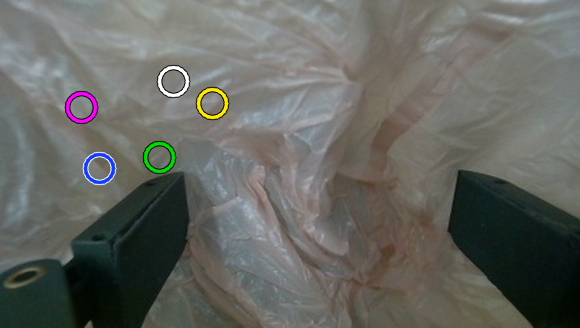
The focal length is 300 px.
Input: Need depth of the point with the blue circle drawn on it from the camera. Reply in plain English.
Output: 0.119 metres, roughly.
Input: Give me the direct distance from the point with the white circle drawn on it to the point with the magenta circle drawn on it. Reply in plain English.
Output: Somewhere around 0.039 metres.
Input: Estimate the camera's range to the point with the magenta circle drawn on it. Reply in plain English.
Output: 0.119 metres.
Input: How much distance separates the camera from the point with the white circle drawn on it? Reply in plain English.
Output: Depth: 0.119 metres.
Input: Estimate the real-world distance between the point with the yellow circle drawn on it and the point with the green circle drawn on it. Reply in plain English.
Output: 0.031 metres
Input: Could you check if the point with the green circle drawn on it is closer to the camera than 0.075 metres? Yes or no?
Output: no
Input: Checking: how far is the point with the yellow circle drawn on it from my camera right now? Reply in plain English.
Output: Looks like 0.120 metres.
